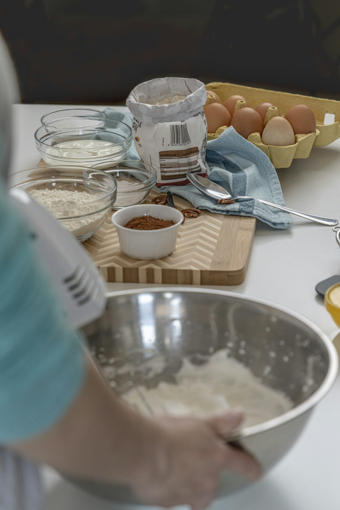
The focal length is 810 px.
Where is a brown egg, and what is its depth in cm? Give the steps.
Location: (247, 122)
Edge pixels: (232, 119), (263, 125)
Size in pixels = √((263 - 232)² + (125 - 119)²) = 32 px
True size ≈ 5.5 cm
Depth = focal length · true size / size in pixels = 810 · 5.5 / 32 = 139.2 cm
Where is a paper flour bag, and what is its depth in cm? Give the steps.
Location: (170, 127)
Edge pixels: (163, 78), (179, 183)
Size in pixels = √((179 - 163)² + (183 - 78)²) = 106 px
True size ≈ 16.7 cm
Depth = focal length · true size / size in pixels = 810 · 16.7 / 106 = 127.6 cm
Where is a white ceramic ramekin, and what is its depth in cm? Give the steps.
Location: (147, 237)
Edge pixels: (117, 231), (177, 231)
Size in pixels = 177 - 117 = 60 px
True size ≈ 8.3 cm
Depth = focal length · true size / size in pixels = 810 · 8.3 / 60 = 112.1 cm
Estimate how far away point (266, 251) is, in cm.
116.6
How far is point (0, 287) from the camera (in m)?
0.66
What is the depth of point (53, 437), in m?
0.69
